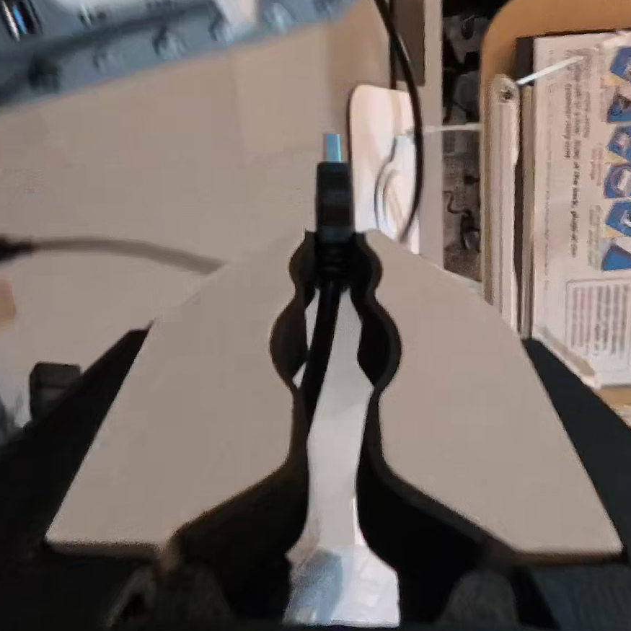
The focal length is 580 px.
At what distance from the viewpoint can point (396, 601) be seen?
435mm

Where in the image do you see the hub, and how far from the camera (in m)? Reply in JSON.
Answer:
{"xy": [95, 21], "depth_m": 0.189}

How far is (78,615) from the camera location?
61 millimetres

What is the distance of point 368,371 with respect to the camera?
0.363 feet

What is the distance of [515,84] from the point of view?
0.411m

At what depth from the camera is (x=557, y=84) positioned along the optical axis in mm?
414

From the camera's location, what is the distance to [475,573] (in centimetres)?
6.4

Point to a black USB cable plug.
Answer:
(334,186)

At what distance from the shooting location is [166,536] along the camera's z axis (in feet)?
0.223
